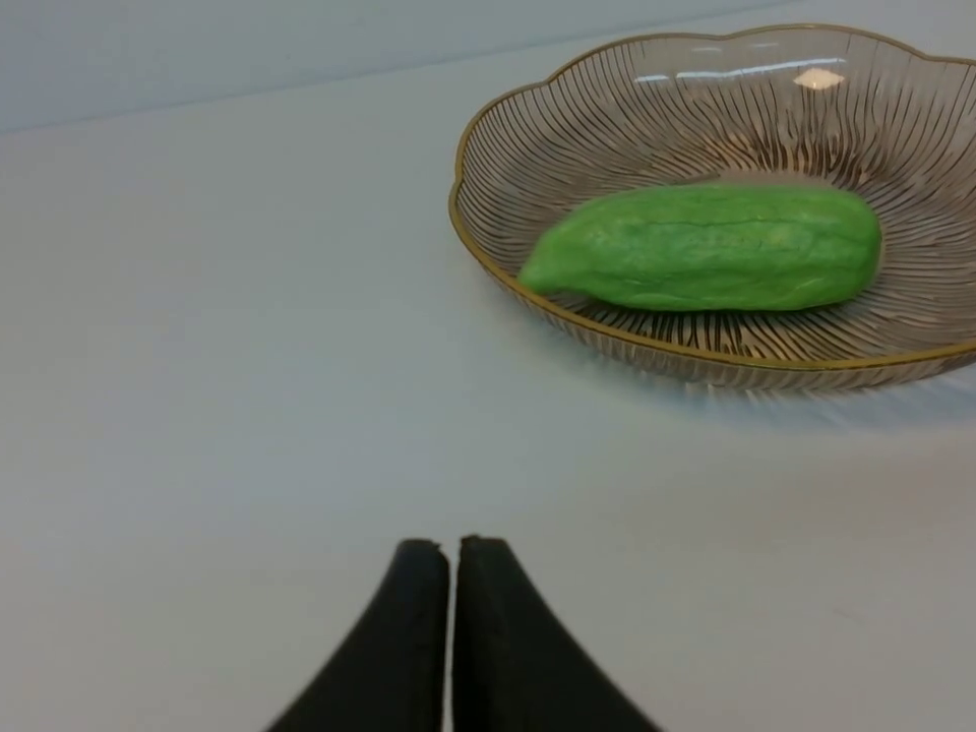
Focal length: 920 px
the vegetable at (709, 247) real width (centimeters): 4.7
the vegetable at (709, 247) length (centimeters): 12.0
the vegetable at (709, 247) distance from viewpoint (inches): 12.4
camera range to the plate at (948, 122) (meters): 0.393
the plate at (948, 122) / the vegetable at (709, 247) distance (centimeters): 16.0
